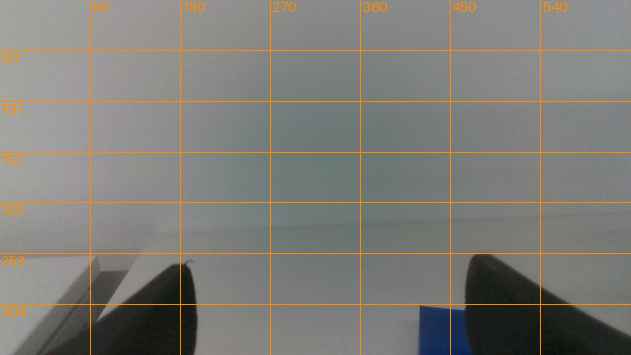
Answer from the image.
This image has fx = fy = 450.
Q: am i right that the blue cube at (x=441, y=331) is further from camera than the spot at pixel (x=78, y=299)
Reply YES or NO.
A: NO
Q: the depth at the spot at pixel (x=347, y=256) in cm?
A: About 57.6 centimeters
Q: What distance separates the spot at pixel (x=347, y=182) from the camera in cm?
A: About 63.4 centimeters
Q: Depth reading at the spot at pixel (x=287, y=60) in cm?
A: About 57.2 centimeters
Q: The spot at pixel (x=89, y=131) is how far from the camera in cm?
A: About 59.5 centimeters
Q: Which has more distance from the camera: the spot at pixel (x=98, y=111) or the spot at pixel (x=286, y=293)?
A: The spot at pixel (x=98, y=111)
